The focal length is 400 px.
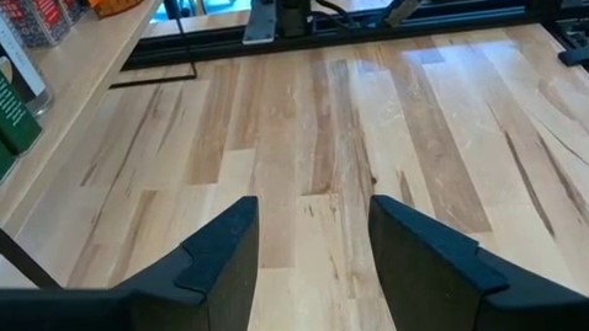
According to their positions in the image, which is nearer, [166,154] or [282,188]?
[282,188]

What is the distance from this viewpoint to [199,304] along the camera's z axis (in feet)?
0.184

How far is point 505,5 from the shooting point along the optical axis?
0.631m

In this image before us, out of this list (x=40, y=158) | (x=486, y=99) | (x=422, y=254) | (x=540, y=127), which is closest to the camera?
(x=422, y=254)

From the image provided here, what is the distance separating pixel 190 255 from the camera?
71mm

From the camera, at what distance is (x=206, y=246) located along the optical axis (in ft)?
0.244

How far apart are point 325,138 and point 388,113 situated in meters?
0.087

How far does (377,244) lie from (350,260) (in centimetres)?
27.0

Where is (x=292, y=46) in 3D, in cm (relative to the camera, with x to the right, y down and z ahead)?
(-0.4, -19.2, 63.4)

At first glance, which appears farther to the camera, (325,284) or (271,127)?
(271,127)

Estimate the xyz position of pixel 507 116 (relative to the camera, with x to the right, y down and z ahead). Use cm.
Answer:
(24.2, -5.7, 46.7)

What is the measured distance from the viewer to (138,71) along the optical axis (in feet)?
2.143

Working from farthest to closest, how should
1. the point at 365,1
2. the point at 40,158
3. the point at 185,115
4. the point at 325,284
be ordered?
the point at 365,1
the point at 185,115
the point at 325,284
the point at 40,158

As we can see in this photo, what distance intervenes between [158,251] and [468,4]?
0.590 meters

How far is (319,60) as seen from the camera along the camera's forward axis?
0.609 m

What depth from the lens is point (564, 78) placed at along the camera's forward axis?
1.657ft

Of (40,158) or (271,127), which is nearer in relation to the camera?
(40,158)

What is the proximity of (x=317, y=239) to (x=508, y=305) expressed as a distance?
0.328 meters

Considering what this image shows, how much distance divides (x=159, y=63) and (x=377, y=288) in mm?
516

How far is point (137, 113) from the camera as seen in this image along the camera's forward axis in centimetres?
56.8

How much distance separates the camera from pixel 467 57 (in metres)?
0.566

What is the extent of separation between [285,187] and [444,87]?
25.4 cm

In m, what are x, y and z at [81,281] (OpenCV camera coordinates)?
(-0.204, 0.111, 0.374)
